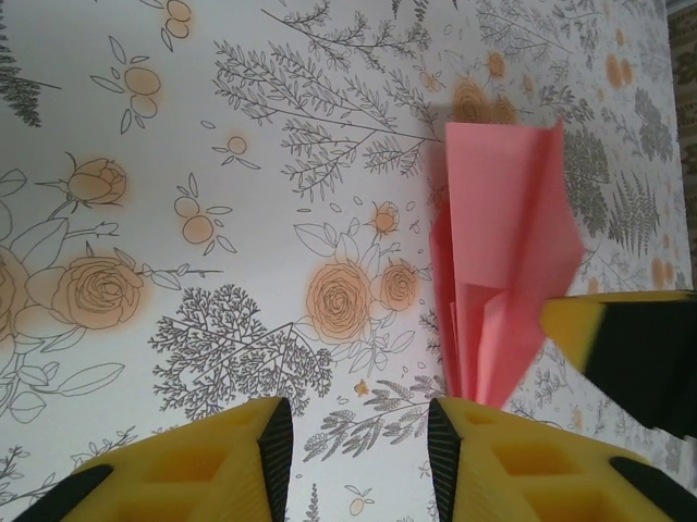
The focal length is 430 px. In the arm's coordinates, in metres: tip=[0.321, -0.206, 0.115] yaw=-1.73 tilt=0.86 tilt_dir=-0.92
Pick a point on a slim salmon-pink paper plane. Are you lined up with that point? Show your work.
Slim salmon-pink paper plane: at (506, 247)
Going straight down, the gripper lands at: (204, 373)
Error right in the image ≈ 0.157 m
Error up in the image ≈ 0.060 m
Image right, in the arm's axes = (cos(yaw), sin(yaw)) = (cos(-1.73), sin(-1.73)) = (-0.159, -0.987)
Image up, in the arm's axes = (-sin(yaw), cos(yaw)) = (0.987, -0.159)
Move = error right × image right + error up × image up = 0.157 × (-0.159, -0.987) + 0.060 × (0.987, -0.159) = (0.034, -0.164) m
New position = tip + move = (0.321, -0.206) + (0.034, -0.164) = (0.355, -0.370) m
Length of the move = √(0.034² + (-0.164)²) = 0.167 m
Lined up (within 0.02 m)? 0.167 ≥ 0.02, so no
